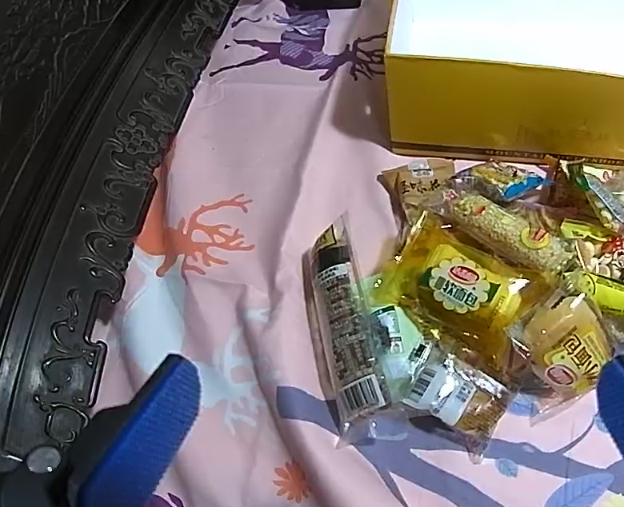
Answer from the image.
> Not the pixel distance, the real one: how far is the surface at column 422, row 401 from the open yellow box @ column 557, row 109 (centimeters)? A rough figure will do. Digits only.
26
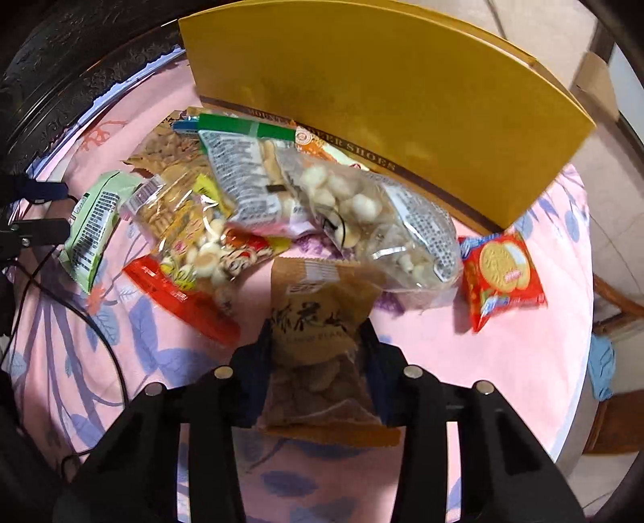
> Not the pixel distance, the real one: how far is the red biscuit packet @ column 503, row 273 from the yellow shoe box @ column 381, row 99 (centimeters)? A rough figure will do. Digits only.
12
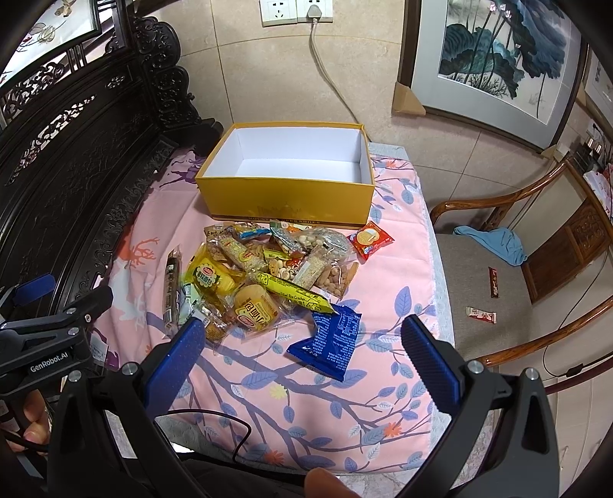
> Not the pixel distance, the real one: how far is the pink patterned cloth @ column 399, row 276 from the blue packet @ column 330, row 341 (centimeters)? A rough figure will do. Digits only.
18
